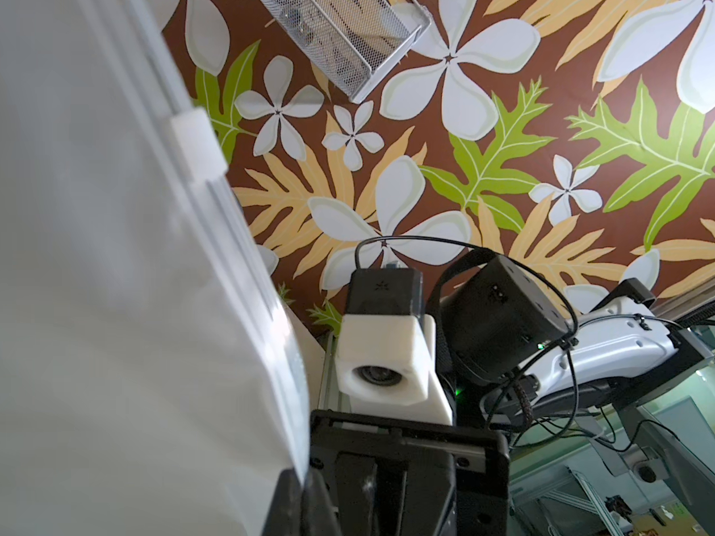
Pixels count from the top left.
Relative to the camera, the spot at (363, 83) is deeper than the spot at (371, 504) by 0.311 m.
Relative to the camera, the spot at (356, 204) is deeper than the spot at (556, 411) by 0.257 m.
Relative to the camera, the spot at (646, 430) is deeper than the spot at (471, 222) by 0.104 m.
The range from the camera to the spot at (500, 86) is 0.604 m.
